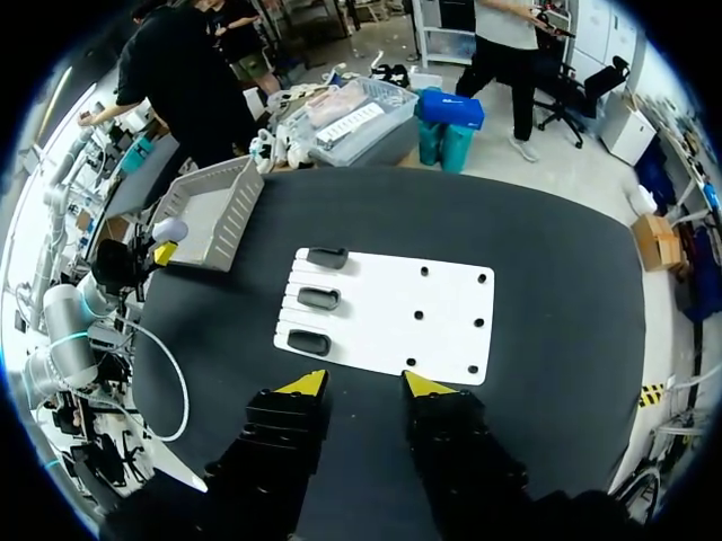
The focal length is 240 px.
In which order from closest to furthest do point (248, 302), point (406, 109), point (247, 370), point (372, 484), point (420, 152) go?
point (372, 484) → point (247, 370) → point (248, 302) → point (406, 109) → point (420, 152)

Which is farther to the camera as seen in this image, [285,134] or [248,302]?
[285,134]

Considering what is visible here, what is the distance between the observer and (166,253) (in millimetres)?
246

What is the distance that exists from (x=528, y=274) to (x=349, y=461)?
1.219ft

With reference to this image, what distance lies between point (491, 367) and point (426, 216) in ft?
0.791

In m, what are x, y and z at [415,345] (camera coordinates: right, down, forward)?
(0.063, 0.079, 0.290)

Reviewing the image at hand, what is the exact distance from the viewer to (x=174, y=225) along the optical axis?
0.234m

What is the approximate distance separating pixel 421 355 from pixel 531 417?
0.192 m

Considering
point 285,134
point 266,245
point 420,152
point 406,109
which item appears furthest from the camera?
point 420,152

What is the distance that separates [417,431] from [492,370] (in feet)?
0.824

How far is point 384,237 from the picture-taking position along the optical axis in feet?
1.167

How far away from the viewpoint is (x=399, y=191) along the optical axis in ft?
1.243

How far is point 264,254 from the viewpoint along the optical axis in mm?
395

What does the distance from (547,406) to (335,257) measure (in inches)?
14.70

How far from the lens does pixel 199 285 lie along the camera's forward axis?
412 mm

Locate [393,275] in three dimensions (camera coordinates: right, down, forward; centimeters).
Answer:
(3.7, -1.0, 32.5)

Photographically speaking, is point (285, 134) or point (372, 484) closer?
point (372, 484)

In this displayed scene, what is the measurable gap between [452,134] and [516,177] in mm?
547

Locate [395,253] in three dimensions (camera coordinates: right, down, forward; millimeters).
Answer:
(43, -44, 344)

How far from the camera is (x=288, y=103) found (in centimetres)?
84.7

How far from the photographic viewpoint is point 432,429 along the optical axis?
70mm

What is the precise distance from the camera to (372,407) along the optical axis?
28.3cm

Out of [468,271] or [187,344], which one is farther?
[187,344]
